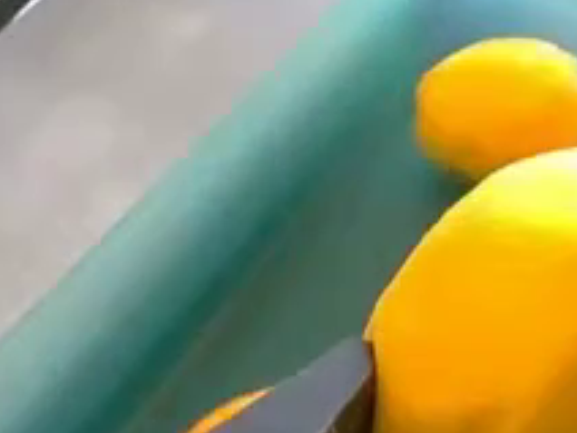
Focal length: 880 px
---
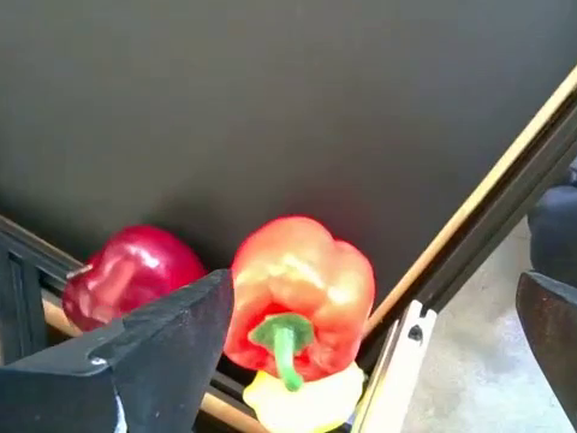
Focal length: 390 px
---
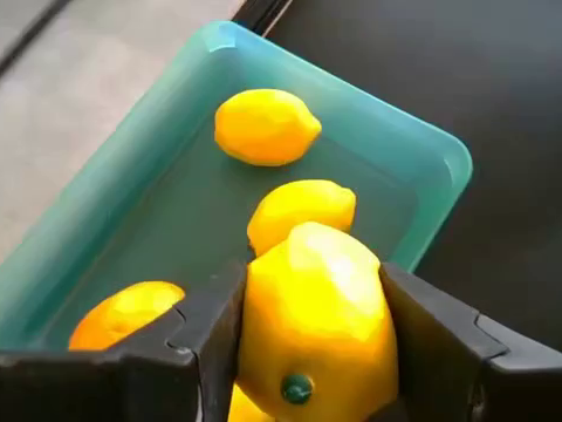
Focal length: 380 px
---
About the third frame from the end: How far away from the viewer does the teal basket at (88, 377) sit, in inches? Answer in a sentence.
The camera is 11.4 inches from the teal basket at (88, 377).
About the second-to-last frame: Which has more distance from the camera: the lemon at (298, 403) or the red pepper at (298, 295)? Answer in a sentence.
The lemon lies farther out.
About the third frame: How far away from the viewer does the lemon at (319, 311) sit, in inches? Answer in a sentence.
The lemon at (319, 311) sits about 3.1 inches away.
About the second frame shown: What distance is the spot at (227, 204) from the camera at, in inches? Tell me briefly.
About 9.5 inches.
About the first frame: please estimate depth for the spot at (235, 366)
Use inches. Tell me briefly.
Around 12.0 inches.
